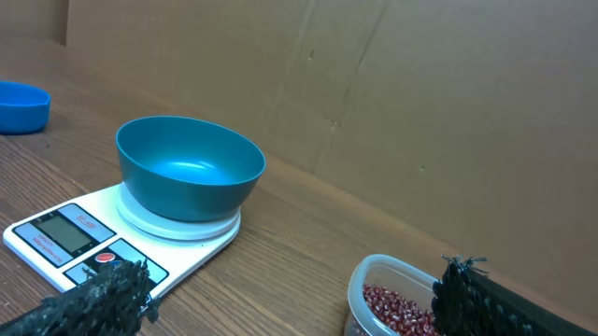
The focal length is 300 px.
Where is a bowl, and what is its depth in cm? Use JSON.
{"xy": [193, 164], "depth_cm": 42.1}
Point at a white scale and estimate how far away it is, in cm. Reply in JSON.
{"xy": [98, 230], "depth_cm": 30.1}
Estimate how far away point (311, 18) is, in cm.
59.2
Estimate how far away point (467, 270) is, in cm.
8.4
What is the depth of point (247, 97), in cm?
68.4
